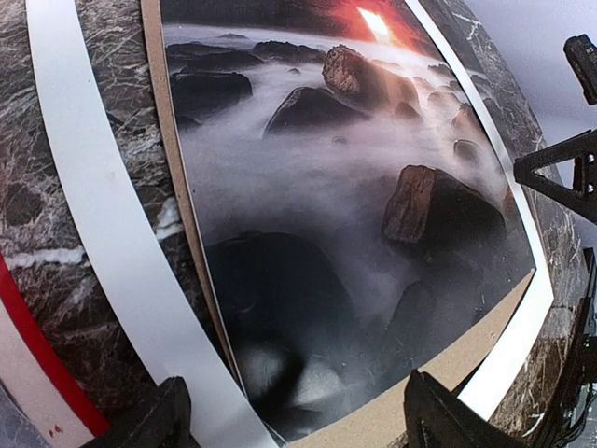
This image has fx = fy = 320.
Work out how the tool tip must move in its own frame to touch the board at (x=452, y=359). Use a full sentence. The gripper should go 9.1 centimeters to the right, 4.9 centimeters down and 5.1 centimeters forward.
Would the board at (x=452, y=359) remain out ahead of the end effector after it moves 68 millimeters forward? no
